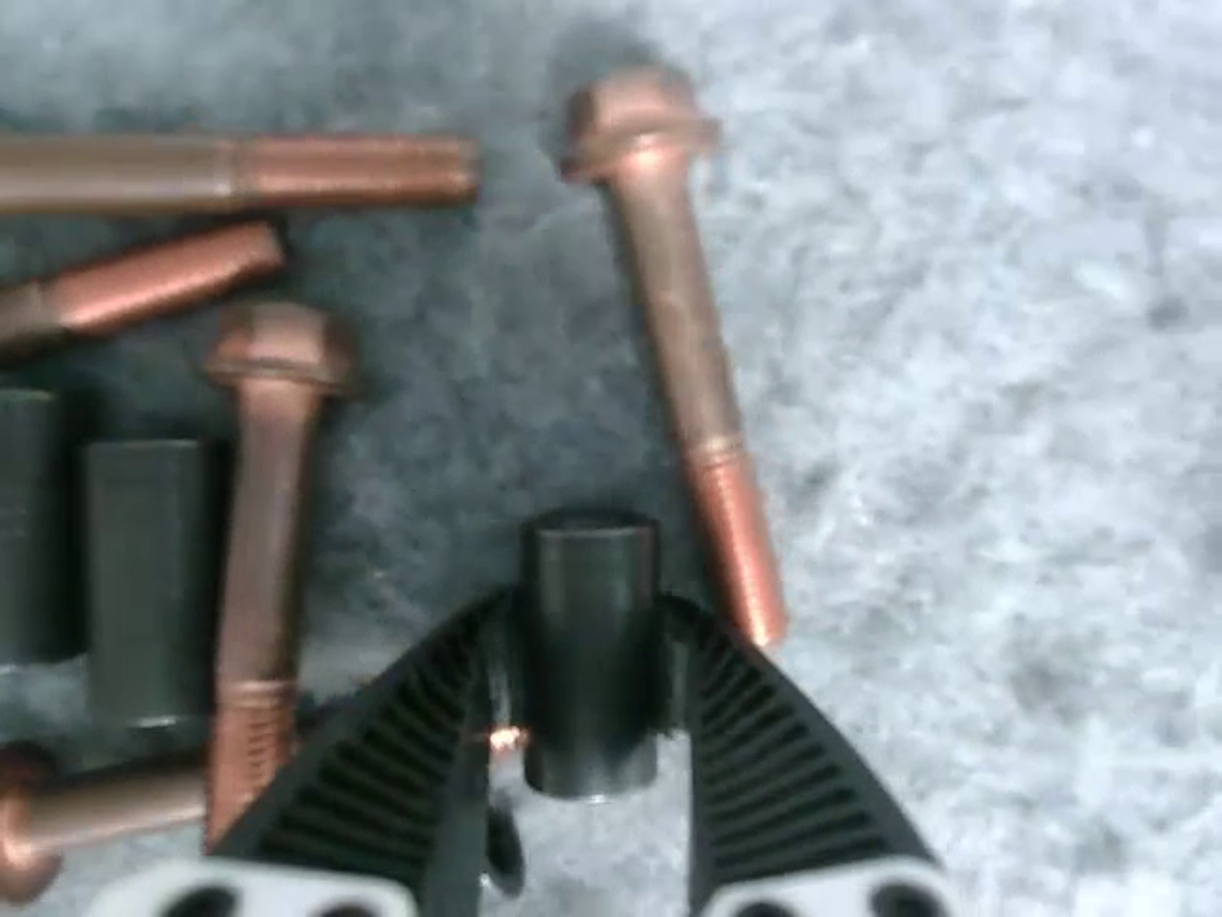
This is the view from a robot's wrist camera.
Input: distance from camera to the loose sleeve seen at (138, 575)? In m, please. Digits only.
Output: 0.103
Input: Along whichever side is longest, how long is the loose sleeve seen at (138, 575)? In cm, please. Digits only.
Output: 3.5
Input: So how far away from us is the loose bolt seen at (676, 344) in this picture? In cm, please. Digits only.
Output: 10.5
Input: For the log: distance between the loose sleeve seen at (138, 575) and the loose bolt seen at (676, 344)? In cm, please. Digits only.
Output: 7.0
